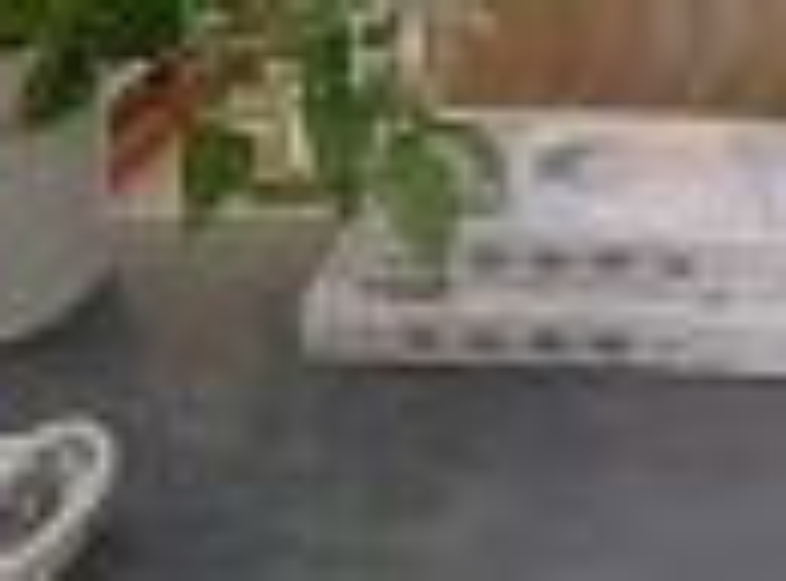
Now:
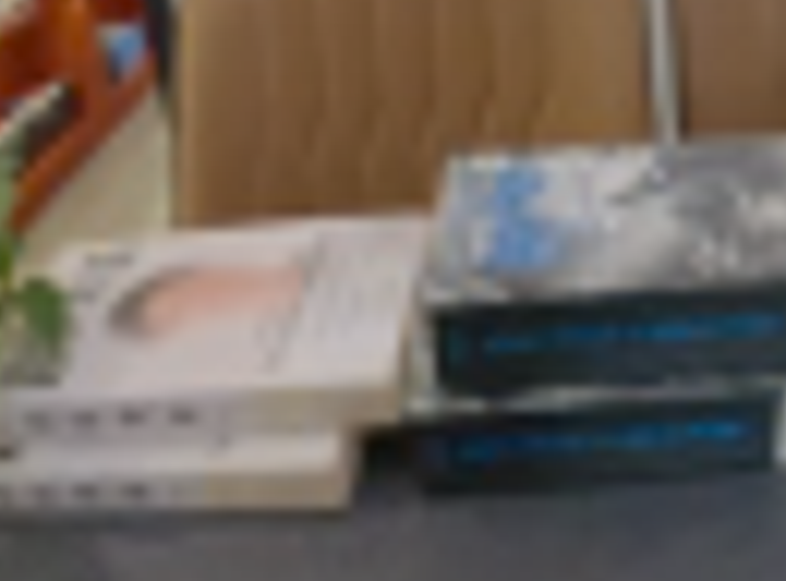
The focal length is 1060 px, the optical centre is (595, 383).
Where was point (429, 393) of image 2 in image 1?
out of view
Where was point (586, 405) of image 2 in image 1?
out of view
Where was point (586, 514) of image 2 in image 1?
out of view
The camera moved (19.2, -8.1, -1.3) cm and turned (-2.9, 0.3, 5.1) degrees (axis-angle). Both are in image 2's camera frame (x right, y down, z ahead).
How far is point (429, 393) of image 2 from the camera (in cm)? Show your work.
In image 1: out of view, so can't triangulate
Estimated depth: about 40.0 cm
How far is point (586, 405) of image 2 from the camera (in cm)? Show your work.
In image 1: out of view, so can't triangulate
Estimated depth: about 40.0 cm
